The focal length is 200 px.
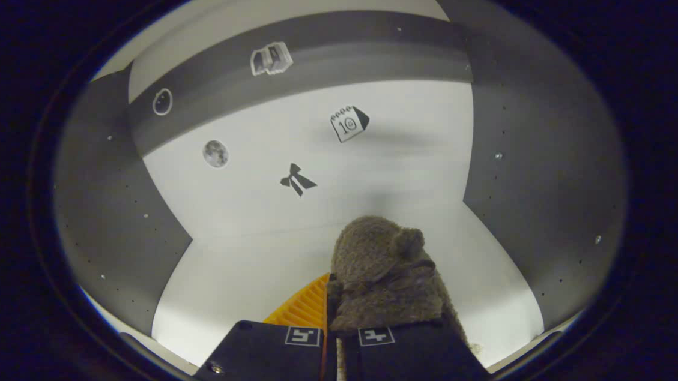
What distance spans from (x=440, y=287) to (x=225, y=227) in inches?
11.84

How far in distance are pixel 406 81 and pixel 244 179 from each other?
239 mm

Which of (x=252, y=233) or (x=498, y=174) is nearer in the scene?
(x=498, y=174)

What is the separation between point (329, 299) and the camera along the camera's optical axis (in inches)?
3.81

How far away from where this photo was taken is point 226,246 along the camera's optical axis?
26.8cm

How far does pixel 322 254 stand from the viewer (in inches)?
9.29

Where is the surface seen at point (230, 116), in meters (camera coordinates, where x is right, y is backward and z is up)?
(-0.124, -0.181, 0.099)

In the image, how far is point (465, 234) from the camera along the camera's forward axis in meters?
0.213

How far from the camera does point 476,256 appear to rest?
17.6cm

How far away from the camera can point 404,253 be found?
10.6cm

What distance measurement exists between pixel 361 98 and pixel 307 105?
5.9 cm

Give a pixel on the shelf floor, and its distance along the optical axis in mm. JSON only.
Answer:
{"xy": [241, 278], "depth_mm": 207}

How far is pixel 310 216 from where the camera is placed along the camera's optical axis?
26.2 cm

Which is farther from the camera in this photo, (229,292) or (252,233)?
(252,233)

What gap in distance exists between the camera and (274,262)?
0.232 m

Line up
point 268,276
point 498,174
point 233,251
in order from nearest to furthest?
point 498,174
point 268,276
point 233,251

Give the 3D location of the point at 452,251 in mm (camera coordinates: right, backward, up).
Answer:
(141, -196, -84)

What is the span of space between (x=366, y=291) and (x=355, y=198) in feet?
0.560
